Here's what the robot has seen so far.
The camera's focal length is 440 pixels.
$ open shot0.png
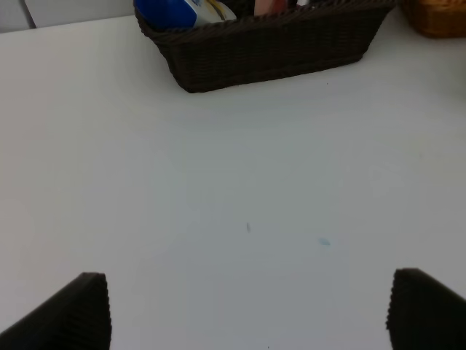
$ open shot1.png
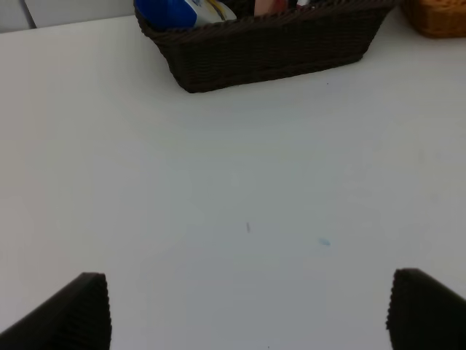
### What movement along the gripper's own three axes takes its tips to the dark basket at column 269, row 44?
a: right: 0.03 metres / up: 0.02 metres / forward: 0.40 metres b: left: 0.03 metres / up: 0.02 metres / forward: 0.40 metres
a: right: 0.03 metres / up: 0.02 metres / forward: 0.40 metres

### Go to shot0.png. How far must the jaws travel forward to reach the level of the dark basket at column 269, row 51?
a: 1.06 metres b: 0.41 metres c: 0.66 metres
b: 0.41 metres

